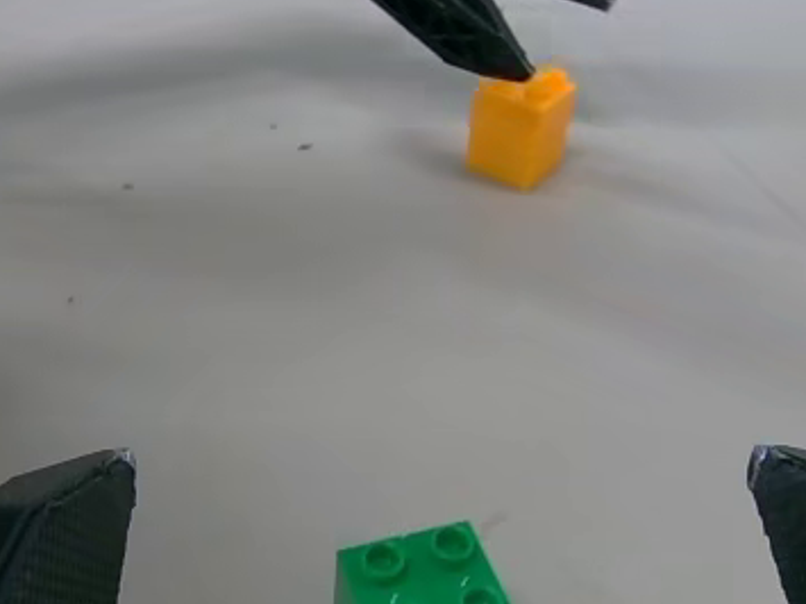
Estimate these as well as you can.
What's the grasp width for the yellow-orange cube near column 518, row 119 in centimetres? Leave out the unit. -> 4.0
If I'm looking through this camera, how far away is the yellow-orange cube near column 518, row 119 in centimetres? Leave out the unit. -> 34.5
